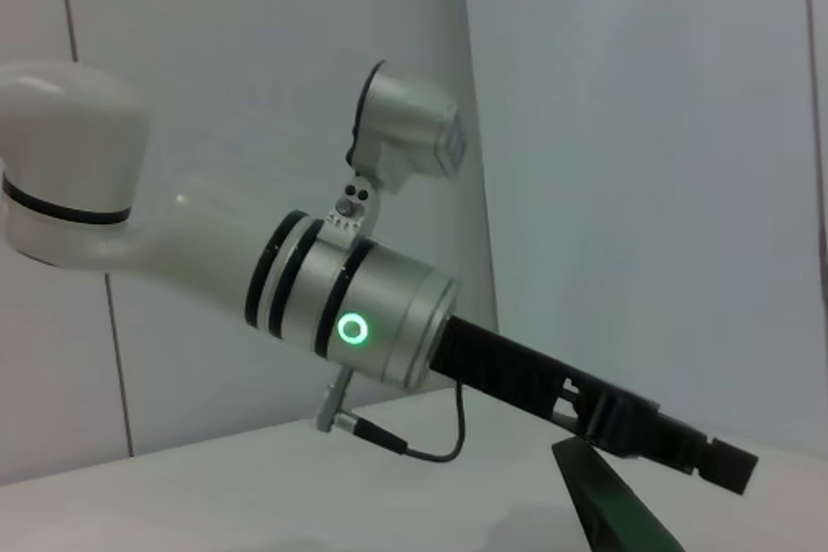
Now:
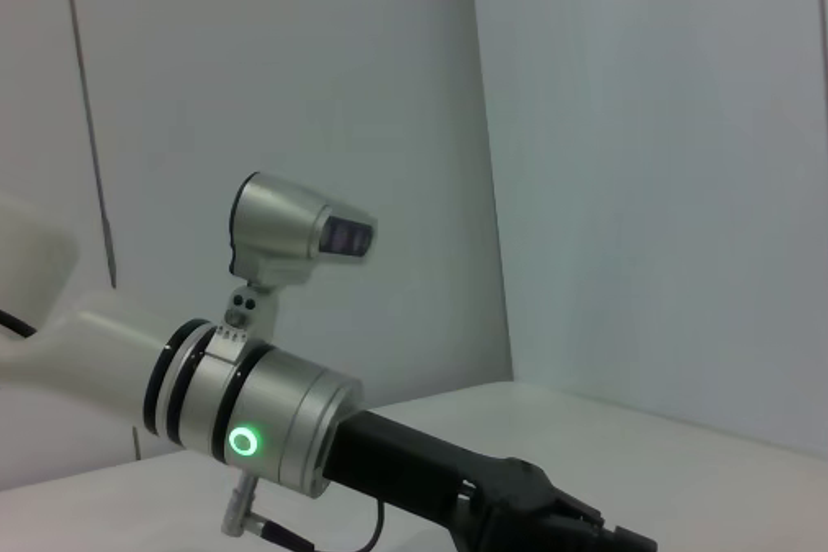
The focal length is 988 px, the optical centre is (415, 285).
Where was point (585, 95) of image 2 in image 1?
[576, 98]
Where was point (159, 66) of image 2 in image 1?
[155, 67]
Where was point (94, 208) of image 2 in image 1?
hidden
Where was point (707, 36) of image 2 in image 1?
[697, 41]
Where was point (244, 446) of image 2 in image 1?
moved
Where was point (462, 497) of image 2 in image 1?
moved
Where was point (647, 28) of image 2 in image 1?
[637, 32]
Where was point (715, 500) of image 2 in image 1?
[705, 496]
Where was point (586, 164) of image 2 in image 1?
[577, 166]
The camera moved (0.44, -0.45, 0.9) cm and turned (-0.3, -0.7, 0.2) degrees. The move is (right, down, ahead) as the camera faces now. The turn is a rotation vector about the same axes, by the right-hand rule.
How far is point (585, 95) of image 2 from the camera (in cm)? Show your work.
In image 1: (576, 98)
Lens distortion: small
Without the rotation = (576, 98) rotated by (0.3, 0.7, -0.2) degrees = (588, 92)
Parallax in x = 588 - 585 = 3 px, too small to triangulate
Depth by eye ~ 82.3 cm
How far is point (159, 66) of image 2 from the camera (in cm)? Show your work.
In image 1: (155, 67)
Lens distortion: small
Without the rotation = (155, 67) rotated by (0.3, 0.7, -0.2) degrees = (167, 63)
Parallax in x = 167 - 159 = 8 px, too small to triangulate
Depth by eye ~ 79.4 cm
